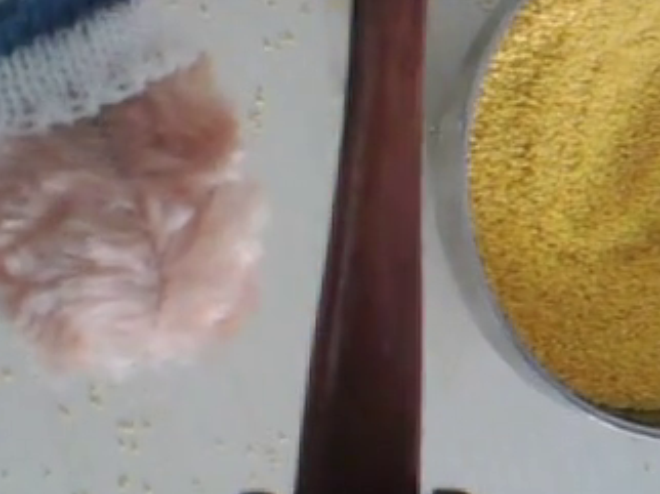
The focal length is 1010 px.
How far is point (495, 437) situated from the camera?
1.055 ft

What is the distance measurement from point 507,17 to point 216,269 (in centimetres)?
12.4

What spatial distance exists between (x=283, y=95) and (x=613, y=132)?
96 mm

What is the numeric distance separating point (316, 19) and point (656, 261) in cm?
12.3

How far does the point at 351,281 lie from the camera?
0.109 m

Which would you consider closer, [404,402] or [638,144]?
[404,402]

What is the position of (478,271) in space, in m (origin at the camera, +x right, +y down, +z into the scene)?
(0.037, 0.006, 0.250)

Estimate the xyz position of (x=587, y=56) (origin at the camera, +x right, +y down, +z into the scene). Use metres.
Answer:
(0.068, -0.051, 0.270)

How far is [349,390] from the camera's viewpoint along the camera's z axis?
106 millimetres

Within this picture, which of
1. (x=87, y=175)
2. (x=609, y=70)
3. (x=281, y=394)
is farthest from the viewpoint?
(x=281, y=394)

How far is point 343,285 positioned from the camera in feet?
0.360

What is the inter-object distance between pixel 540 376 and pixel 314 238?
0.282ft

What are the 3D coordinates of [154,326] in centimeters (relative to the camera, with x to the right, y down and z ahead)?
(-2.7, 1.3, 15.8)

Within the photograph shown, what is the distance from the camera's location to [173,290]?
15.7cm

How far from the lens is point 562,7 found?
0.872 feet

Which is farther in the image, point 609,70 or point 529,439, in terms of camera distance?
point 529,439

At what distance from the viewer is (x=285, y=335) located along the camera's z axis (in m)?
0.304

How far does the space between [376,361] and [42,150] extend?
0.250 ft

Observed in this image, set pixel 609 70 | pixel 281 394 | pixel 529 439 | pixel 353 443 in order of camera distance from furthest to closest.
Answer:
pixel 529 439, pixel 281 394, pixel 609 70, pixel 353 443

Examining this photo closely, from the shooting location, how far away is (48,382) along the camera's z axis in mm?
287

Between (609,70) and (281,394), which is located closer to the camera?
(609,70)

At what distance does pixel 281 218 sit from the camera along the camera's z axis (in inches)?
11.96

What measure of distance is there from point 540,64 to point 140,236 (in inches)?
5.78
